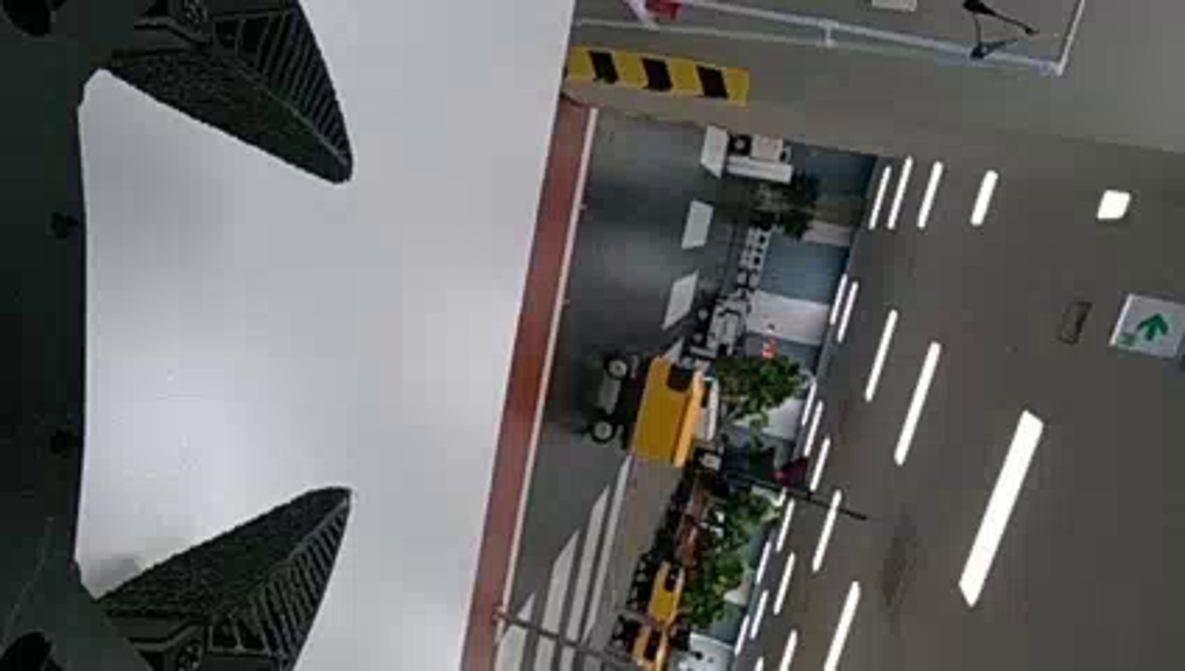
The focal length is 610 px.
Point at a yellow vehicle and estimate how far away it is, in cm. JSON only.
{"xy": [655, 403], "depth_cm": 439.1}
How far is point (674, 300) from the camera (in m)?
7.108
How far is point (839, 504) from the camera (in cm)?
847.4
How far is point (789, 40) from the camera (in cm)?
174.1
